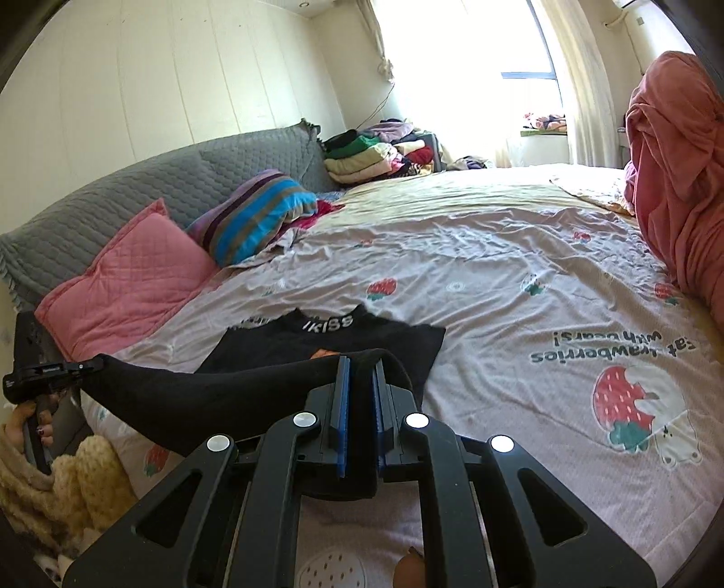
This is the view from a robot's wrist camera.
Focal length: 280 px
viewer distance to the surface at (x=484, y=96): 1.97 m.
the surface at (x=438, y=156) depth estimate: 2.33 m.
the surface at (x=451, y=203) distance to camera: 0.96 m.
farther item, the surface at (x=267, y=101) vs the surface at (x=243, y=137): The surface at (x=267, y=101).
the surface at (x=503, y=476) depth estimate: 0.05 m.
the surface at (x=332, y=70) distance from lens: 2.29 m.
